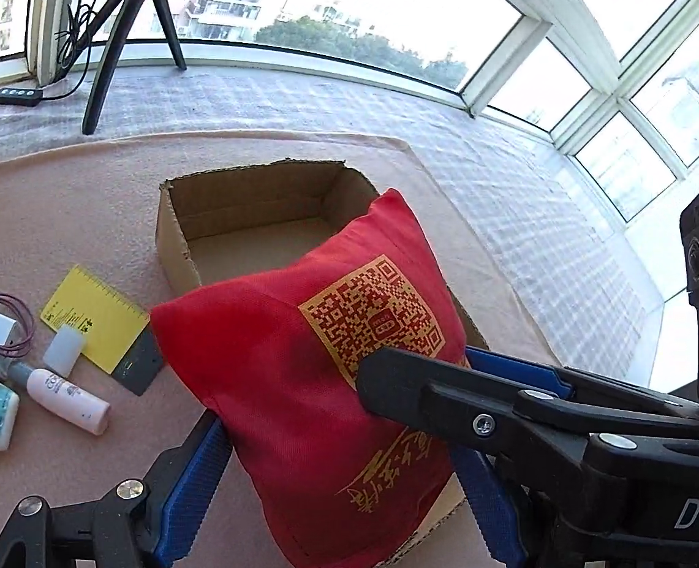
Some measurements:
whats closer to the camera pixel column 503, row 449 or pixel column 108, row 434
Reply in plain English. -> Pixel column 503, row 449 is in front.
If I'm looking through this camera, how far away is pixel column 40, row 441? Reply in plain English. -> About 14.7 cm from the camera.
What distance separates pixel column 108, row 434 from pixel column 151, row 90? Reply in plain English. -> Close to 39.0 cm.
